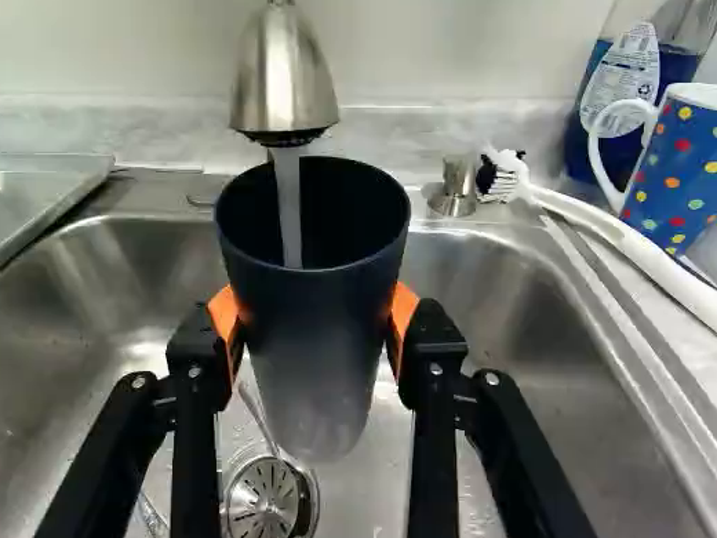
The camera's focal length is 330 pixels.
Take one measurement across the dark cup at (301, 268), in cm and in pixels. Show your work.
True size: about 13.9 cm
Edge pixels: (270, 426), (324, 157)
Size in pixels = sqrt((324 - 270)^2 + (426 - 157)^2) = 274 px
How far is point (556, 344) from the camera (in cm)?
27.8
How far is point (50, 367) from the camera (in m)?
0.363
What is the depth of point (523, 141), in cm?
41.2
